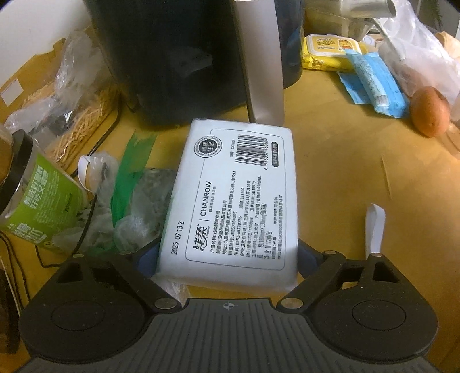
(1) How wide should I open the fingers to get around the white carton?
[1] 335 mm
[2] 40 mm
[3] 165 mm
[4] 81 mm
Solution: 4
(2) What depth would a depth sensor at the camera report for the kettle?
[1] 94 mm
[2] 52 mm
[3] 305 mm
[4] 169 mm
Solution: 4
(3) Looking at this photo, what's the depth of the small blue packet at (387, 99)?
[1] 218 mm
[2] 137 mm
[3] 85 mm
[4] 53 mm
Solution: 1
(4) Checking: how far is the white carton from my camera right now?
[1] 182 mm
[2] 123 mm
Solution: 2
